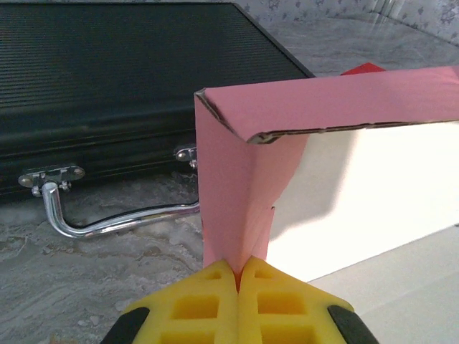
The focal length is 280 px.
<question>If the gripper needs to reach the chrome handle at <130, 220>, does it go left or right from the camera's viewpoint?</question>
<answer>left</answer>
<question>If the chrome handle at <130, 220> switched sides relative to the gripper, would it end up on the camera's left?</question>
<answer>no</answer>
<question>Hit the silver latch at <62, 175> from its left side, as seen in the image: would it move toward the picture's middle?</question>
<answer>yes</answer>
